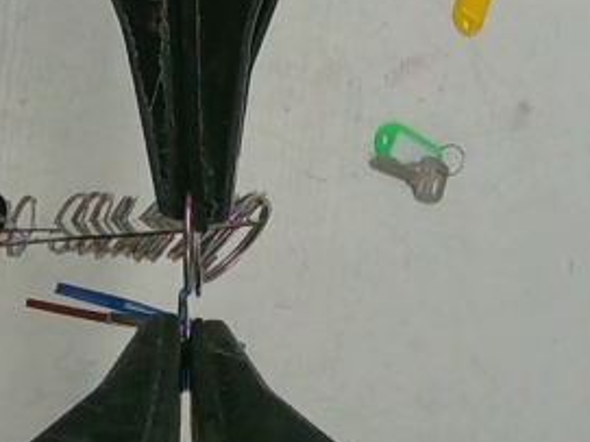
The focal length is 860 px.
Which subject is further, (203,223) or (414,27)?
(414,27)

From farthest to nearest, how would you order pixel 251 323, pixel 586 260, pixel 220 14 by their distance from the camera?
pixel 586 260 → pixel 251 323 → pixel 220 14

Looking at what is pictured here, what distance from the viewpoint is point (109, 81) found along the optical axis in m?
0.382

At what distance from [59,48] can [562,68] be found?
327mm

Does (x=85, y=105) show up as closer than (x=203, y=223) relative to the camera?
No

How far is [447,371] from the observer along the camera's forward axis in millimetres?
498

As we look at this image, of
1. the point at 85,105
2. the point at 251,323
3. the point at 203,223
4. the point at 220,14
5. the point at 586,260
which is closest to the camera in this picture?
the point at 220,14

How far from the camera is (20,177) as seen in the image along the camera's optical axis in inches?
14.08

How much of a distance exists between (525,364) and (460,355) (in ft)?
0.183

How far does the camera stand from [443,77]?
498 millimetres

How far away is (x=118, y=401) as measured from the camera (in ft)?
0.332

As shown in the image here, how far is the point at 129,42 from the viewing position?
0.123m

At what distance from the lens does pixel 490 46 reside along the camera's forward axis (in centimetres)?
52.0

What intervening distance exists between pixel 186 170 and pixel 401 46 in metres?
0.361

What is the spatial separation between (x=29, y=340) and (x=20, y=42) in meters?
0.128

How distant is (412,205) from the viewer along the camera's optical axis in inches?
19.05

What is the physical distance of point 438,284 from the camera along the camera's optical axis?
49.5cm

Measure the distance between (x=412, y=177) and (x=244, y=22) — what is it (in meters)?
0.368

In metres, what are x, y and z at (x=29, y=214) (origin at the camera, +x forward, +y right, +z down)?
(0.360, -0.114, -0.003)

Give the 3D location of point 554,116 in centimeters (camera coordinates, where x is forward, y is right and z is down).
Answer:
(55.0, 15.9, -6.5)

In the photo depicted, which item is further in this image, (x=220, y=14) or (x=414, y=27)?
(x=414, y=27)

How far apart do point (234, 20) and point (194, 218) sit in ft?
0.122

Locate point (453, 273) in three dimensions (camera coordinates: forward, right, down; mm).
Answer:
(502, 89, 30)
